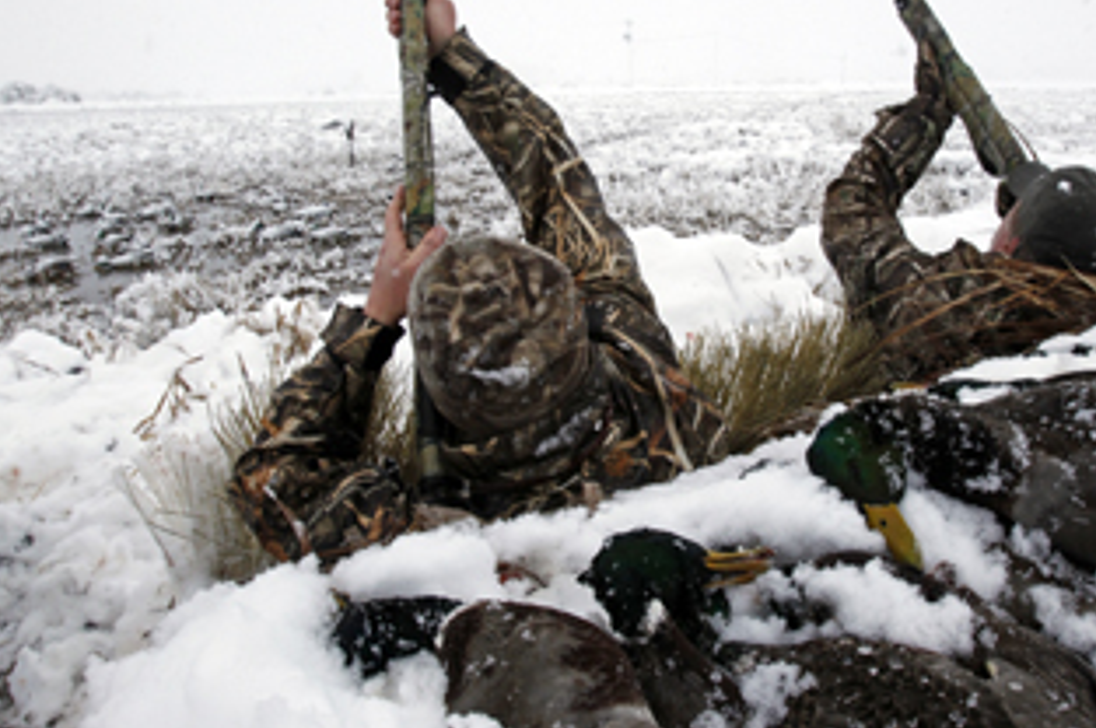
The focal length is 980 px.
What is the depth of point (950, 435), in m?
0.827
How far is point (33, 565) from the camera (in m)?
1.109
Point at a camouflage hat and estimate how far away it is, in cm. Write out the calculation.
Position in the image: (498, 334)
Endpoints: (474, 236), (516, 425)
Apparent size = sqrt((516 - 474)^2 + (425 - 236)^2) = 194 px
True size: about 19.3 cm
Depth = focal length * true size / apparent size = 980 * 19.3 / 194 = 97.5 cm
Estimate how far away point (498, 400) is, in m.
0.979
